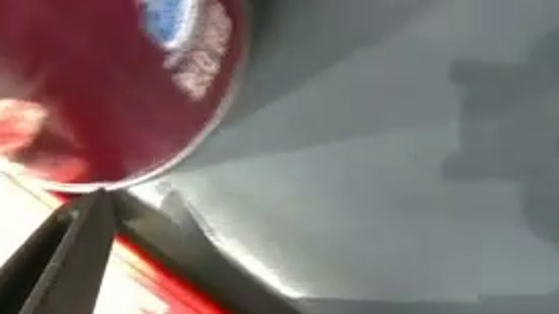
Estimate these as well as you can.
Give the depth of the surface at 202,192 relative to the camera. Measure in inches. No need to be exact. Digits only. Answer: 6
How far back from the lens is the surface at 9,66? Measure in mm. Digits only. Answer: 95
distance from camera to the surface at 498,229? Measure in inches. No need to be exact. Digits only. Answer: 5
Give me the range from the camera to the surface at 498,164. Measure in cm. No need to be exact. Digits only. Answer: 14
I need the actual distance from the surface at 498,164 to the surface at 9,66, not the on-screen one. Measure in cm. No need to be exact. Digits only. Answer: 10
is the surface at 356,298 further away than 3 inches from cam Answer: yes
